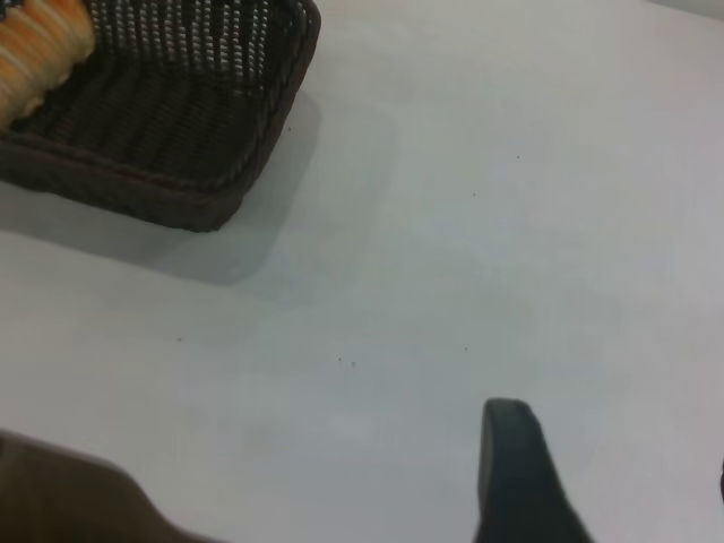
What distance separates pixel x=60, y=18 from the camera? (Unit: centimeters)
50.4 centimeters

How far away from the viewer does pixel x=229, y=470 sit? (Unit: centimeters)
41.5 centimeters

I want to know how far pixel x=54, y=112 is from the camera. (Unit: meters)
0.517 meters

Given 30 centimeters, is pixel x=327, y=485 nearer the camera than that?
nope

